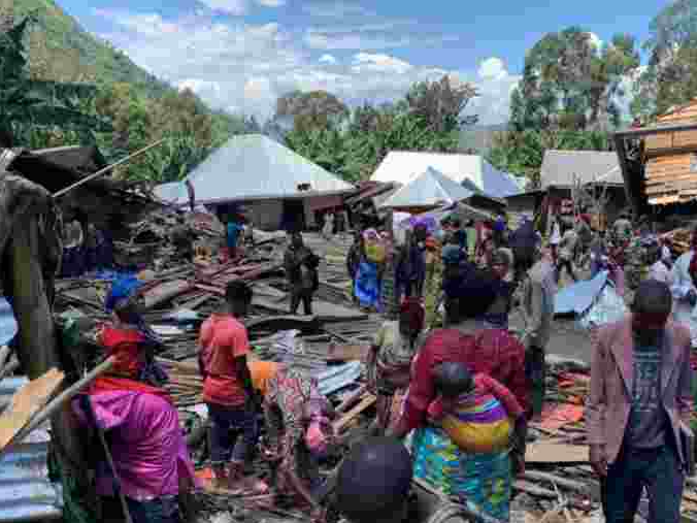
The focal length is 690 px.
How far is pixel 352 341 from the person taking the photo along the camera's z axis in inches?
404

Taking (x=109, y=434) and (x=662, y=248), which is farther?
(x=662, y=248)

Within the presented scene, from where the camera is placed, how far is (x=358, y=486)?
187 centimetres

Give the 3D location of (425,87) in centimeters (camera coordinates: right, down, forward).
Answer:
(604, -1355, 5403)

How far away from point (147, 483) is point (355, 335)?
6800 millimetres

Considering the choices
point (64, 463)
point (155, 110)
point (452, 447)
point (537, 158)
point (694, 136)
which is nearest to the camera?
point (452, 447)

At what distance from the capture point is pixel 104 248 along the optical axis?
16.3 meters

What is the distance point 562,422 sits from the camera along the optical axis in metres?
6.45

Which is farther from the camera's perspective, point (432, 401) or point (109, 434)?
point (109, 434)

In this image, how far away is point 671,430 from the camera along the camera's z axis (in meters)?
3.36

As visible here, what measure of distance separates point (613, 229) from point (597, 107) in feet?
123

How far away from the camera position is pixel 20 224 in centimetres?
391

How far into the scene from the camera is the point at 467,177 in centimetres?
2758

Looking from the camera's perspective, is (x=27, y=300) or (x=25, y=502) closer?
(x=25, y=502)

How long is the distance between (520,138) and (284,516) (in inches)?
1717

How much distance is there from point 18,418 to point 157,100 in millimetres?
56800

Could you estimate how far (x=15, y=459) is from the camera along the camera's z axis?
333cm

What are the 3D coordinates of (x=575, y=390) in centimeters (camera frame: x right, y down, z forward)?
(251, 143, 741)

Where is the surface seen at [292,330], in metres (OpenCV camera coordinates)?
(-0.83, 1.04, 10.21)

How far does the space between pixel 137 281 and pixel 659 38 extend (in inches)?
2040

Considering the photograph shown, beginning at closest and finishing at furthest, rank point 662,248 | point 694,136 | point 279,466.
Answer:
point 279,466, point 662,248, point 694,136

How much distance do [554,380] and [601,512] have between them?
9.84 feet

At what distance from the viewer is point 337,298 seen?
1427 centimetres
